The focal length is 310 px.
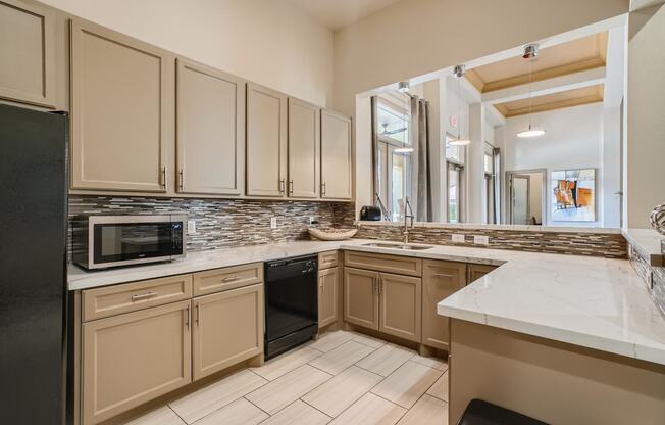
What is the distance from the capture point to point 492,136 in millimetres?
7492

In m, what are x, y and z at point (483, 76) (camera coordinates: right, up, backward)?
(2.63, 2.36, -5.40)

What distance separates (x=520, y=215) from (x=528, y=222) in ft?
0.96

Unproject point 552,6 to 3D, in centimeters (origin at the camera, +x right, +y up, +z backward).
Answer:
(174, 162, -246)

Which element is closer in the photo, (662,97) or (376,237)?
(662,97)

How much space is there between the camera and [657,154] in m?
1.97

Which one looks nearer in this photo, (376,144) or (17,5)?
(17,5)

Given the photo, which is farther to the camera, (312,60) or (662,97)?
(312,60)

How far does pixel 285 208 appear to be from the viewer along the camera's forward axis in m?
3.39

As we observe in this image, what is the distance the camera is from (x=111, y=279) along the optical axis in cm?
166

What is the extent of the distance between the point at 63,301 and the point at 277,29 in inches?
123

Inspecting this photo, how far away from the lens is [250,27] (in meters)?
3.07

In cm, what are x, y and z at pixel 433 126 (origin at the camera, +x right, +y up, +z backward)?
(162, 138, -496)

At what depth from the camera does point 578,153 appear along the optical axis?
6.34 metres

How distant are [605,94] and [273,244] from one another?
19.0 ft

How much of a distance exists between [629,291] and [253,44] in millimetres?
3388

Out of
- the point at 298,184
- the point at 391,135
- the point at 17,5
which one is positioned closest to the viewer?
the point at 17,5

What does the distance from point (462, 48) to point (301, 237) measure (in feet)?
8.17

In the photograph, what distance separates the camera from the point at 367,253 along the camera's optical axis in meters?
2.94

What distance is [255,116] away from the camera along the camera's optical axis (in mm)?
2689

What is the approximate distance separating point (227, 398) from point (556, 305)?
76.7 inches

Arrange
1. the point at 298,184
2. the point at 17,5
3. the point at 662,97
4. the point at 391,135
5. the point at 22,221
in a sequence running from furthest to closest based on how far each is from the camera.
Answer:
the point at 391,135 → the point at 298,184 → the point at 662,97 → the point at 17,5 → the point at 22,221

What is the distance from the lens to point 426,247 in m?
3.00
